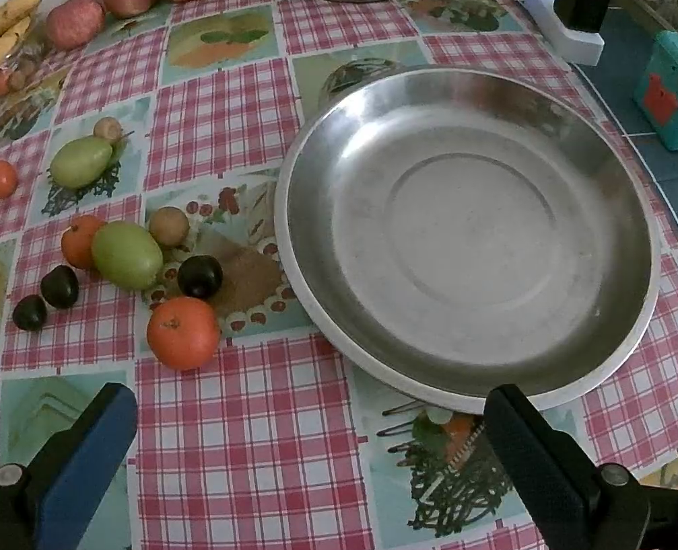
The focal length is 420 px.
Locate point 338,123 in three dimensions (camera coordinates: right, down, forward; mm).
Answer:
(1, -97, 253)

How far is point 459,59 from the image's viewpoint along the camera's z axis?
1.020ft

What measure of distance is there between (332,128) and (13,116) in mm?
386

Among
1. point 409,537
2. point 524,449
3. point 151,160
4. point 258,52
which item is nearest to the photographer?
point 524,449

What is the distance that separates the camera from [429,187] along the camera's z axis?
0.26 m

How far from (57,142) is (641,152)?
0.52 m

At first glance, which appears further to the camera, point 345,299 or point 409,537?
point 345,299

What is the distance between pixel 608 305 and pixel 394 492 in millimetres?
159

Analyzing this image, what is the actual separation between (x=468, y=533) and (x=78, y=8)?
61.7cm

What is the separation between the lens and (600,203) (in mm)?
234

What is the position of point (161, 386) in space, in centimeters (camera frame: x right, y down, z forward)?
(-9.9, 6.4, 21.2)

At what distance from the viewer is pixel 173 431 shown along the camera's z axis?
0.20m

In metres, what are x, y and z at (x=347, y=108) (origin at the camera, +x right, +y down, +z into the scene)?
(0.006, -0.108, 0.254)

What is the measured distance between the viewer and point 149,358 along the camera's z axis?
0.721 feet

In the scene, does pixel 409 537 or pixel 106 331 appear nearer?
pixel 409 537

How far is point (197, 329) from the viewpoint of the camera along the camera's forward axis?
19.7 centimetres

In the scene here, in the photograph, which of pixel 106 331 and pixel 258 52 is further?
pixel 258 52

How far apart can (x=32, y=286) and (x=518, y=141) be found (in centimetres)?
37.2

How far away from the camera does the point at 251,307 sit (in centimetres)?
23.0

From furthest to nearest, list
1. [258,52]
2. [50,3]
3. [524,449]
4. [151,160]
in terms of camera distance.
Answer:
1. [50,3]
2. [258,52]
3. [151,160]
4. [524,449]

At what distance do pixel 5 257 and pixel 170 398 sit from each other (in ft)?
0.68

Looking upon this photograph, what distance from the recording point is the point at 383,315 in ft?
0.73

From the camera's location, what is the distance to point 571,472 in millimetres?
67
